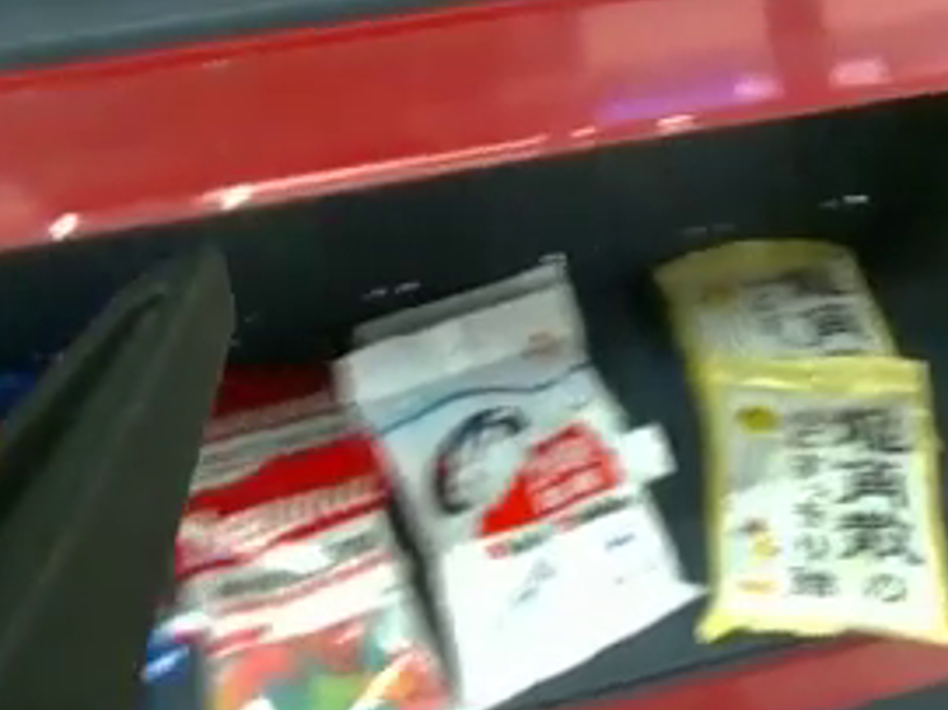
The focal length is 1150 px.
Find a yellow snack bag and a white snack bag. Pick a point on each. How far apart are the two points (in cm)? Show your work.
Yellow snack bag: pixel (823, 480), depth ≈ 64.7 cm
White snack bag: pixel (508, 480), depth ≈ 62.2 cm
Offset across the image ≈ 17.6 cm
Depth offset = 64.7 - 62.2 = 2.5 cm
Straight-line distance = √(offset across the image² + depth offset²) = √(17.6² + 2.5²) = 17.8 cm
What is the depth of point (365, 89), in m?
0.277
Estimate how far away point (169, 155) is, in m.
0.273
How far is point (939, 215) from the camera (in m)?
0.813
